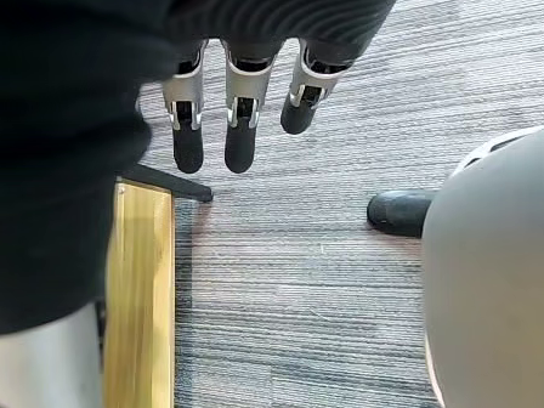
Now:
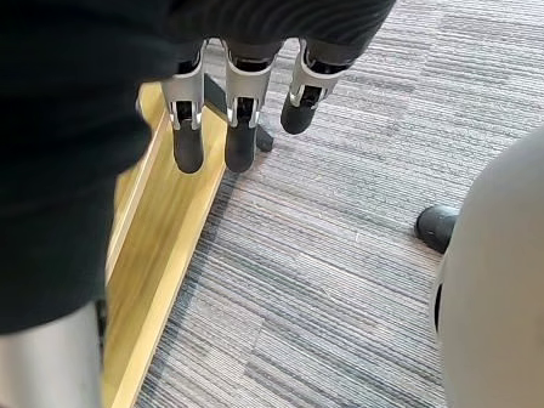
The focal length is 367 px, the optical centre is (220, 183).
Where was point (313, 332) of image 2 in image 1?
[322, 358]
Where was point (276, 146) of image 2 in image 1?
[215, 193]
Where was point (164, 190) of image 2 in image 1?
[123, 277]
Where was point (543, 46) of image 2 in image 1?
[403, 26]
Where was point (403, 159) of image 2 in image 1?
[331, 164]
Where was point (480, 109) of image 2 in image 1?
[376, 96]
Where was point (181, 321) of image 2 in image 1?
[190, 403]
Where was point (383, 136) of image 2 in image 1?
[306, 150]
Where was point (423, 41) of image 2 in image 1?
hidden
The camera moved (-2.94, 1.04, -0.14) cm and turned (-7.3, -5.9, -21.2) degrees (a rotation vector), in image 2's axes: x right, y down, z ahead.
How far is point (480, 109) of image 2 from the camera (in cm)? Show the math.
Match in image 1: (376, 96)
Lens distortion: small
Corrected for the turn = (376, 96) rotated by (7.3, 5.9, 21.2) degrees = (460, 116)
Parallax in x = 460 − 480 = -20 px
Pixels from centre = 460 − 220 = 240 px
Depth = (focal length × move right − pixels from centre × move ahead) / parallax = (367 × (-2.94) − 240 × (-0.14)) / (-20) = (-1078.98 − (-33.6)) / (-20) = -1045.38 / (-20) = 52.3 cm
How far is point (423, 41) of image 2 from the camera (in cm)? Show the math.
Match in image 1: hidden, so can't triangulate
Estimated depth ≈ 56.7 cm
